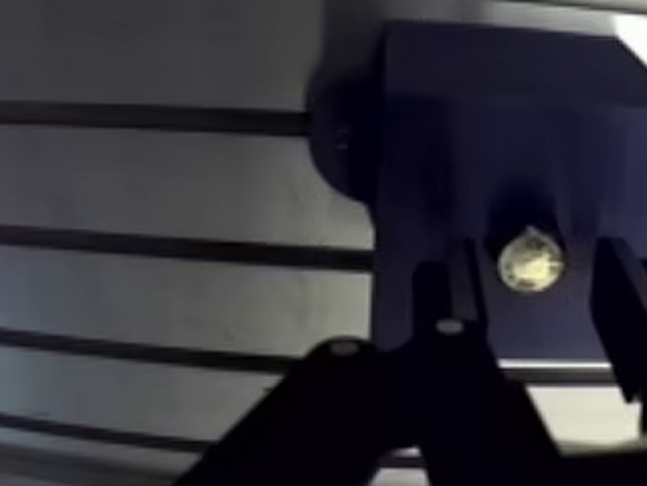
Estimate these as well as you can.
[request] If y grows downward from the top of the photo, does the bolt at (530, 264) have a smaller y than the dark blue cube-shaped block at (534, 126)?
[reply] no
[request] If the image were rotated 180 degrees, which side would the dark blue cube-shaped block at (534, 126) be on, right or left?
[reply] left
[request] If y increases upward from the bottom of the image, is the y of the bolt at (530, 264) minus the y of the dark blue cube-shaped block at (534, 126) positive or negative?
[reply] negative
